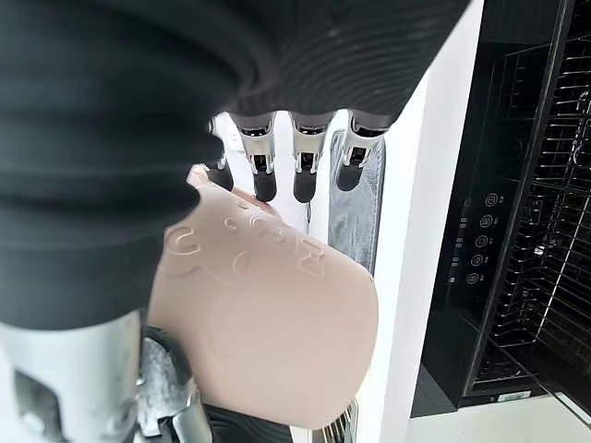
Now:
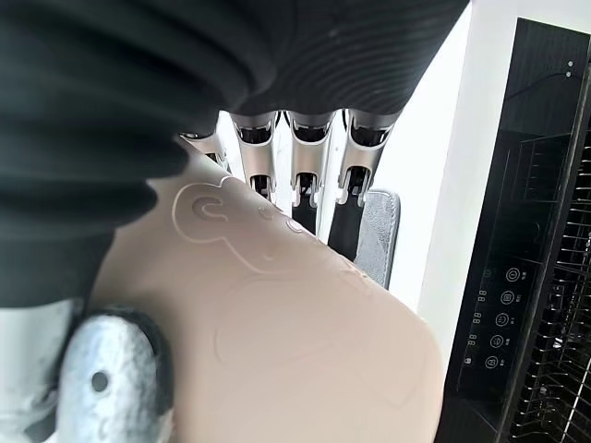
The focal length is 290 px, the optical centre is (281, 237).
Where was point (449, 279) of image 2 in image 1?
[431, 217]
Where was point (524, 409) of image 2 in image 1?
[505, 311]
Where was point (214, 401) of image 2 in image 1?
[252, 366]
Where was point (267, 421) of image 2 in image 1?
[289, 373]
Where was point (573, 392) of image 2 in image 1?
[548, 294]
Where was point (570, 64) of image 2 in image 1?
out of view
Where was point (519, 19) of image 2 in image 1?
out of view
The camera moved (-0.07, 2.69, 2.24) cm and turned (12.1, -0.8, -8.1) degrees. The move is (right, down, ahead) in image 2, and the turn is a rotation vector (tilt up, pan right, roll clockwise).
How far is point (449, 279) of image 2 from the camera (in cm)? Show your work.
Same point in image 1: (431, 217)
Lens distortion: small
Without the rotation = (431, 217) rotated by (-12.1, 0.8, 8.1) degrees = (436, 301)
Shift in y = 301 - 279 = 22 px
Pixels from centre = 301 - 237 = 64 px
Depth = (focal length × move down - pixels from centre × move ahead) / shift = (290 × 2.69 - 64 × 2.24) / 22 = (780.1 - 143.36) / 22 = 636.74 / 22 = 28.9 cm
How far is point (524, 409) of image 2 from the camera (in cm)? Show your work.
Same point in image 1: (505, 311)
Lens distortion: small
Without the rotation = (505, 311) rotated by (-12.1, 0.8, 8.1) degrees = (515, 418)
Shift in x = 515 - 524 = -9 px, too small to triangulate
Estimated depth ≈ 39.1 cm
